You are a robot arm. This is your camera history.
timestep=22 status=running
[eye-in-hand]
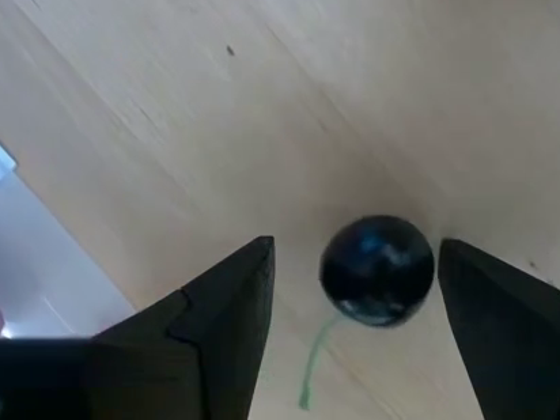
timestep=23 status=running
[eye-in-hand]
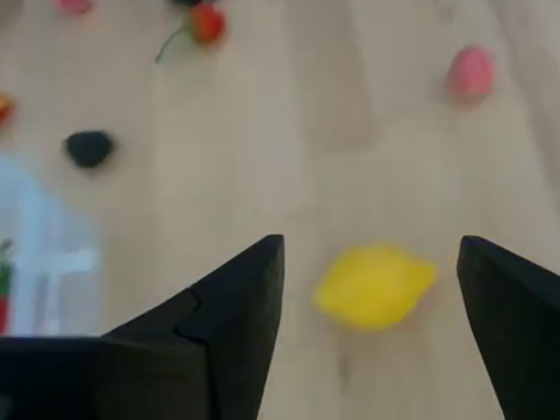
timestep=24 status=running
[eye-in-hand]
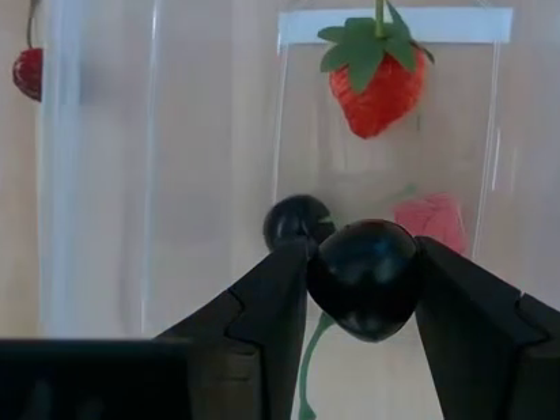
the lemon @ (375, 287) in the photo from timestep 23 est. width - 4 cm.
